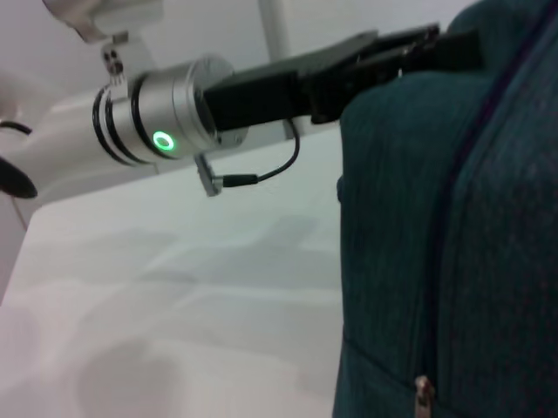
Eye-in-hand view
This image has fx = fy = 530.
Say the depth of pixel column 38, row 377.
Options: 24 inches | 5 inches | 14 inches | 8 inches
14 inches
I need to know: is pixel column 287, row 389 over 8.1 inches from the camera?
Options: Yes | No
Yes
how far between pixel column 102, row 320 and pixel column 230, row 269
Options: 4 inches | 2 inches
4 inches
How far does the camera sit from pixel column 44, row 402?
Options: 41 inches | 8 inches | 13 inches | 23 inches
13 inches
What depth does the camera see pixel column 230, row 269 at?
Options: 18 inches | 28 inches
18 inches
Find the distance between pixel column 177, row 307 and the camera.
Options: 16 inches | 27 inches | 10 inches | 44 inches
16 inches
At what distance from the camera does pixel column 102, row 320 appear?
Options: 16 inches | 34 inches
16 inches
